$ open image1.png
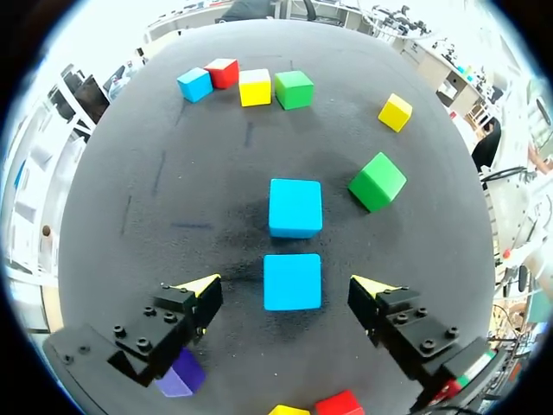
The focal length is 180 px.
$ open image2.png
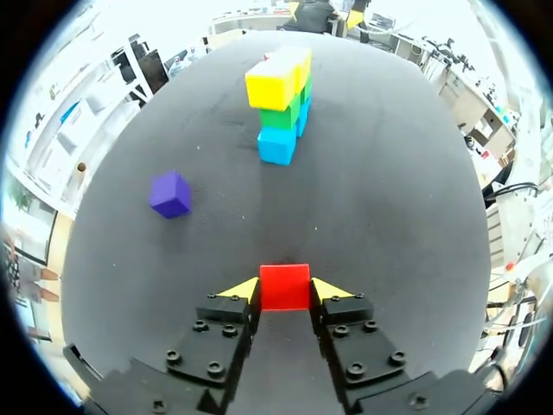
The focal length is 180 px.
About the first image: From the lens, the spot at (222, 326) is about 4.1in away.
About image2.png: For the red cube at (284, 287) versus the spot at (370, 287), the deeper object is the spot at (370, 287).
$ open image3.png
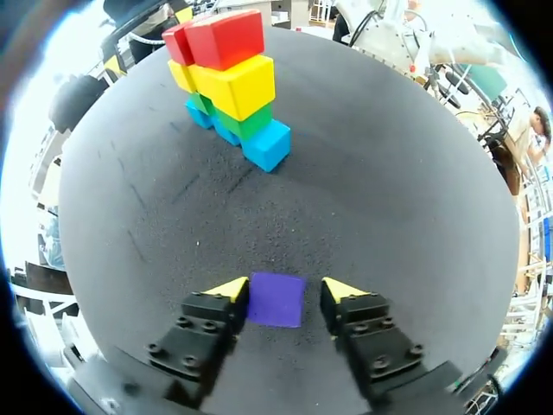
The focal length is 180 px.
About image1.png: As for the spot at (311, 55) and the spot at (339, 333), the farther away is the spot at (311, 55).
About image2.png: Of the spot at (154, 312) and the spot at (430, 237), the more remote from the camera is the spot at (430, 237).
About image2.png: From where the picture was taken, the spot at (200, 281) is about 5.4in away.
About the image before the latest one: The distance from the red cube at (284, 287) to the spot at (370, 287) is 3.2in.
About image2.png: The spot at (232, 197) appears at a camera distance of 6.5in.
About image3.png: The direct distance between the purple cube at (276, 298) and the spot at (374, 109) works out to 9.1in.
